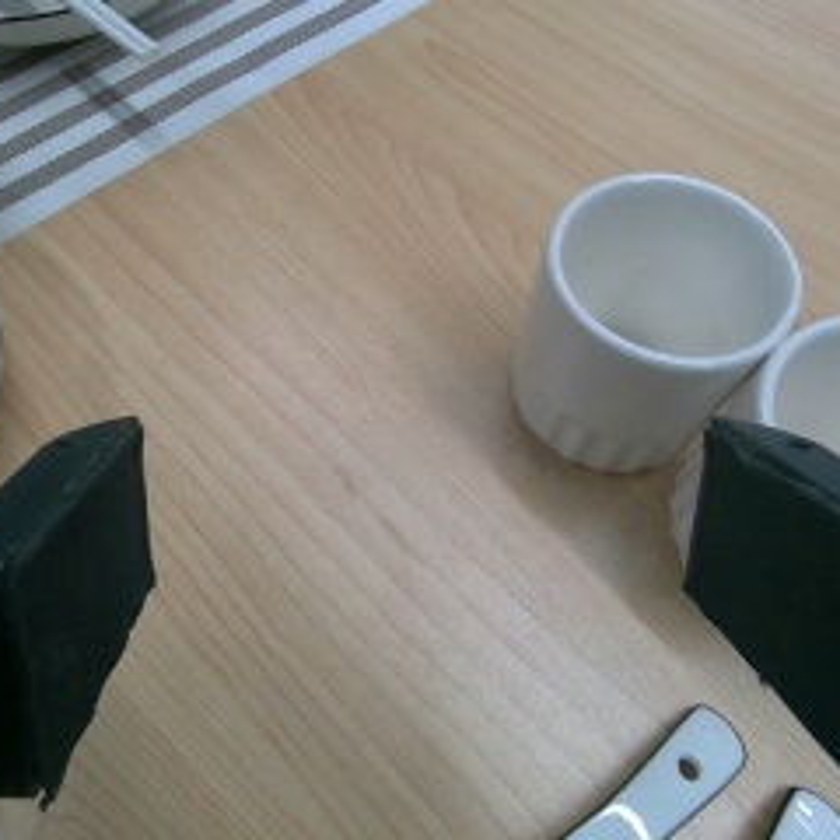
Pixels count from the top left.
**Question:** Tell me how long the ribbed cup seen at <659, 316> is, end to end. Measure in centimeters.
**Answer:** about 8.3 centimetres

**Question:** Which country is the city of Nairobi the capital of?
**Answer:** Kenya

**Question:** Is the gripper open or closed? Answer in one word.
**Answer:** Open

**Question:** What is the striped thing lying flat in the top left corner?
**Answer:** A placemat or cloth

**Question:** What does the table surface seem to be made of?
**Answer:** Light wood or wood-look laminate

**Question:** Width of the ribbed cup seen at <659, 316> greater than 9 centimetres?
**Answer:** nope

